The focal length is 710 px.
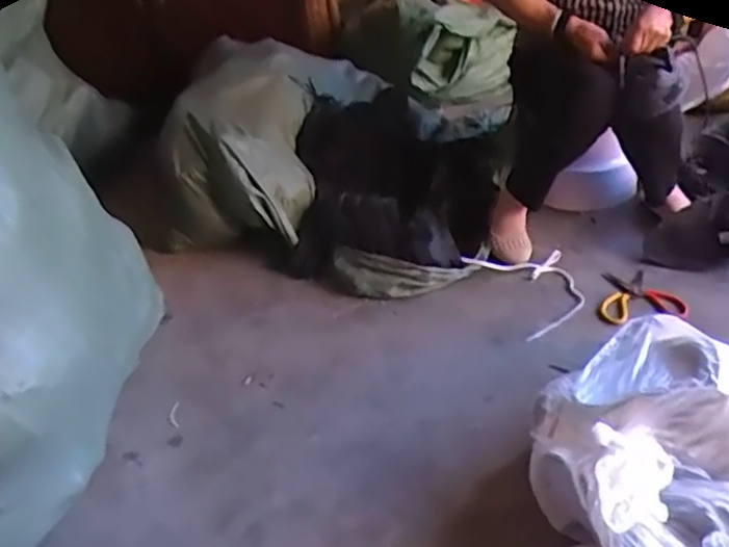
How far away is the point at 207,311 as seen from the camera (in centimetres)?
157.0

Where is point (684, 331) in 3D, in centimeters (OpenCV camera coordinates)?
(46.7, 8.4, 102.8)

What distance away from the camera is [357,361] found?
132.9 cm

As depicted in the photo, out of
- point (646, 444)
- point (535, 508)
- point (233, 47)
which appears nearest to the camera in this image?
point (646, 444)

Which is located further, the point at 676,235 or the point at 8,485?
the point at 676,235

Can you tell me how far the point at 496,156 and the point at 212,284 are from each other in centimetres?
76.0

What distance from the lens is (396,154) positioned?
1791 mm

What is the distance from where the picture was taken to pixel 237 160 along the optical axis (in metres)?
1.509

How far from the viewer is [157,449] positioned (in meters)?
1.202

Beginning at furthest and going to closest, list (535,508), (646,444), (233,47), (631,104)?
(233,47)
(631,104)
(535,508)
(646,444)

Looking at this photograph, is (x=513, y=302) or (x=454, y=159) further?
(x=454, y=159)

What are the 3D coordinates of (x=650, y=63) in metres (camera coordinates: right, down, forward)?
(0.531, -0.389, 1.310)

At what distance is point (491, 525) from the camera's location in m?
1.013

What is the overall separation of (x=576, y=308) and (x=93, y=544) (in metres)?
0.966

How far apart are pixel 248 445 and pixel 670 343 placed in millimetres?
702

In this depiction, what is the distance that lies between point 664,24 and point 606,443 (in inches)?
34.85

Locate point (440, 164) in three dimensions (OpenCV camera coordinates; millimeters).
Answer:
(189, -270, 1756)

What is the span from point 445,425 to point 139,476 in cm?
51.6

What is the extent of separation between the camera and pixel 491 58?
2.198 meters

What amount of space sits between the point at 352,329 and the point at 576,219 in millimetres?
625

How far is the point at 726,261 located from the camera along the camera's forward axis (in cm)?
146.8

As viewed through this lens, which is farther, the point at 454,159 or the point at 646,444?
the point at 454,159

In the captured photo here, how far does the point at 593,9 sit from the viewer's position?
56.91 inches
